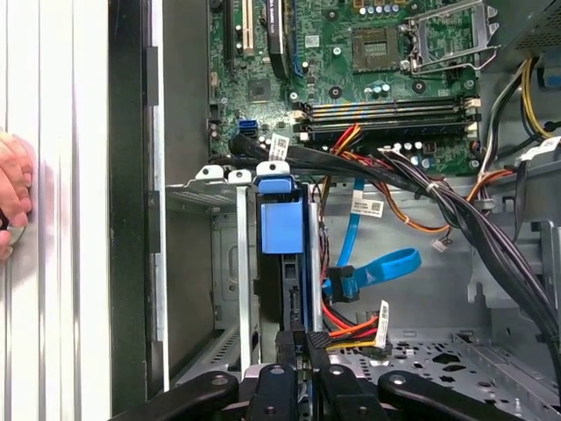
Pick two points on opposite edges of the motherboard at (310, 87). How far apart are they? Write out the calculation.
Actual span: about 24.3 cm
Edge pixels: (210, 87), (477, 87)
Apparent span = 477 - 210 = 267 px
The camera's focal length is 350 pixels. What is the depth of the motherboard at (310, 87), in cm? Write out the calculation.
Depth = focal length * actual span / apparent span = 350 * 24.3 / 267 = 31.9 cm
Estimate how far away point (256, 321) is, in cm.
18.5
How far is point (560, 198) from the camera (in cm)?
20.8
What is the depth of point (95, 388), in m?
0.353
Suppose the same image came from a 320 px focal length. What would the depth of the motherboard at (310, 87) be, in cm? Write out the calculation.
Depth = focal length * actual span / apparent span = 320 * 24.3 / 267 = 29.1 cm
